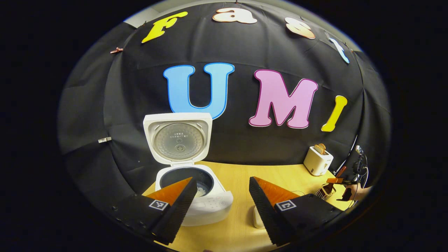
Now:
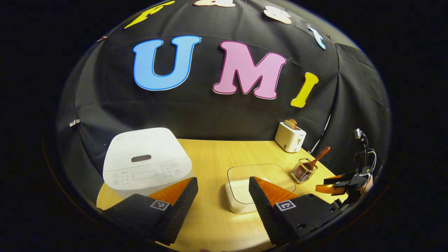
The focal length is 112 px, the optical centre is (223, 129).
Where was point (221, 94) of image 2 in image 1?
[257, 126]
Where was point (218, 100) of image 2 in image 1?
[253, 131]
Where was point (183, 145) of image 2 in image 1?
[217, 169]
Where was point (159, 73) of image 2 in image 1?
[196, 105]
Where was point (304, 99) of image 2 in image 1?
[334, 123]
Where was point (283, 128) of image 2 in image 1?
[312, 153]
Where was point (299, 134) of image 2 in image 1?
[326, 159]
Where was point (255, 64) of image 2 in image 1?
[289, 94]
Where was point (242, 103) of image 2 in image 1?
[275, 133]
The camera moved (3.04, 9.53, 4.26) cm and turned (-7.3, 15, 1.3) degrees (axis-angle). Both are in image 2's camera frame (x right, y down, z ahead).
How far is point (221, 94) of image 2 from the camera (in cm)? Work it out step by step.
Match in image 1: (257, 126)
Lens distortion: too large to triangulate
Depth: about 51.8 cm
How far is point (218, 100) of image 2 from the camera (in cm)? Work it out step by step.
Match in image 1: (253, 131)
Lens distortion: too large to triangulate
Depth: about 53.8 cm
